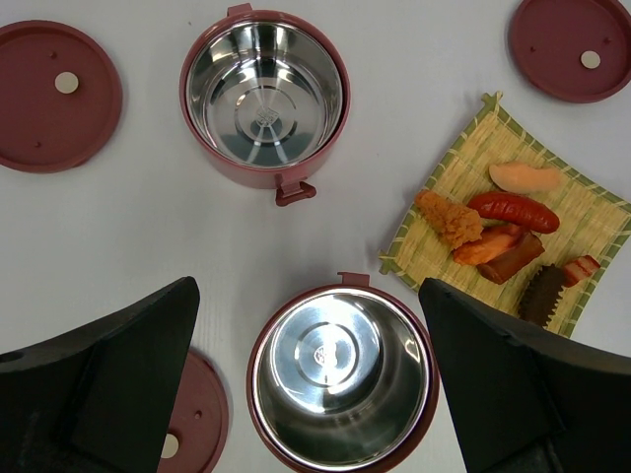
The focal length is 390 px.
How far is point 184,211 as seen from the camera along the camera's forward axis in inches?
14.58

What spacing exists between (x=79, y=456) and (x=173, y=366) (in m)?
0.047

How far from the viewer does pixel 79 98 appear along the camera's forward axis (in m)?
0.364

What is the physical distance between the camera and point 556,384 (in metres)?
0.069

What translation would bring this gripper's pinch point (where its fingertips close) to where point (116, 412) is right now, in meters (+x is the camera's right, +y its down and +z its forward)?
(-0.045, 0.021, -0.060)

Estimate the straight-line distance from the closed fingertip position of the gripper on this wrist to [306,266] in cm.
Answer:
22.9

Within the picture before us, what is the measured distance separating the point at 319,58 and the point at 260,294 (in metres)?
0.226

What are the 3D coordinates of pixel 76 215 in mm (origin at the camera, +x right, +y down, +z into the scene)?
(-227, -23, 359)

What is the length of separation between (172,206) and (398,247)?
0.728 feet

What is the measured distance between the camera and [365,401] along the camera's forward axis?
356 millimetres

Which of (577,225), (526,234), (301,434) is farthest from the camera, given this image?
(577,225)

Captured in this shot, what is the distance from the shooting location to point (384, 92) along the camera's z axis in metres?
0.403

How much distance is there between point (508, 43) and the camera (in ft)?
1.388

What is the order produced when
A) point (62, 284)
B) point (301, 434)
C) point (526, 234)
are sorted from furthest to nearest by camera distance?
point (526, 234), point (62, 284), point (301, 434)

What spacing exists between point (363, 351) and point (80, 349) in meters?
0.315

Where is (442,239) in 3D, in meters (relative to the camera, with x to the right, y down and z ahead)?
(0.126, 0.000, 0.385)

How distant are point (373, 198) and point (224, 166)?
0.151 meters

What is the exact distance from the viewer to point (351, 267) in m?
0.383

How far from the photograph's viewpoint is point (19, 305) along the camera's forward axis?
34.6 centimetres

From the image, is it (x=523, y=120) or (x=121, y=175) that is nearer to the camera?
(x=121, y=175)

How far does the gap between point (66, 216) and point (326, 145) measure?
9.95 inches

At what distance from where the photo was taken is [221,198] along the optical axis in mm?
375

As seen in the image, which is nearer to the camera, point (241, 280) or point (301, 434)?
point (301, 434)

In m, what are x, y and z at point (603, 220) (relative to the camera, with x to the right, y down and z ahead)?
(0.306, -0.021, 0.405)

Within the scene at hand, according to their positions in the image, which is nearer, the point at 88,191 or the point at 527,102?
the point at 88,191

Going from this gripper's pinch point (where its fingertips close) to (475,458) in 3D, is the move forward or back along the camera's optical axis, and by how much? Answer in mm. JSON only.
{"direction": "back", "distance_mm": 45}

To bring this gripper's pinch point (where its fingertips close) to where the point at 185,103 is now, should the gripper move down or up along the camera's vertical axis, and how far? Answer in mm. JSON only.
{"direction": "up", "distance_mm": 133}
